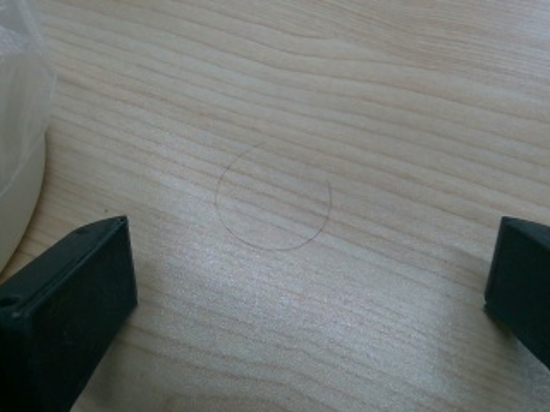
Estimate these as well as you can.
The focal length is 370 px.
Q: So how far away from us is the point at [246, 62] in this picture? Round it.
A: 13 cm.
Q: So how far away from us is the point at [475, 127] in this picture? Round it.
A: 12 cm.
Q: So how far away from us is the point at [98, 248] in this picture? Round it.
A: 7 cm.
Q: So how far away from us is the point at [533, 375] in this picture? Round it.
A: 9 cm.
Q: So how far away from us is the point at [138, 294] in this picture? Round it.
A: 10 cm.
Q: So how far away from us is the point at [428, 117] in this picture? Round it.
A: 12 cm.
